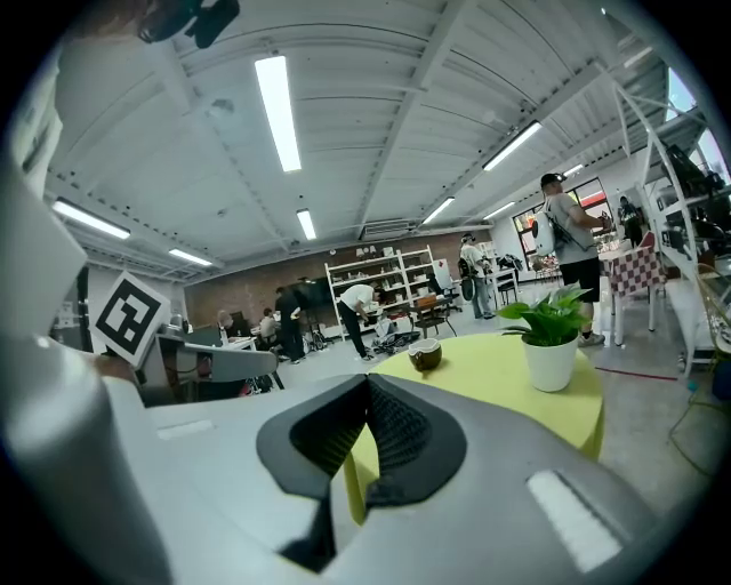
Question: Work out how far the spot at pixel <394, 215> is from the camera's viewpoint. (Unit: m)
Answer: 4.112 meters

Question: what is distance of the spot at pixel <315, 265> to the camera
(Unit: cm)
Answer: 432.5 centimeters

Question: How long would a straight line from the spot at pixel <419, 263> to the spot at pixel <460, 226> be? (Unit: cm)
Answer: 167.7 centimeters

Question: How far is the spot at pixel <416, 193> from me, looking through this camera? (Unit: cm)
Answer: 322.4 centimeters

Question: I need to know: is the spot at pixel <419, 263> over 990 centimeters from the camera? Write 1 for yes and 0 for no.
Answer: 0

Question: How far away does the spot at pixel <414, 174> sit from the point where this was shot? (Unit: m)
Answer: 2.539 meters

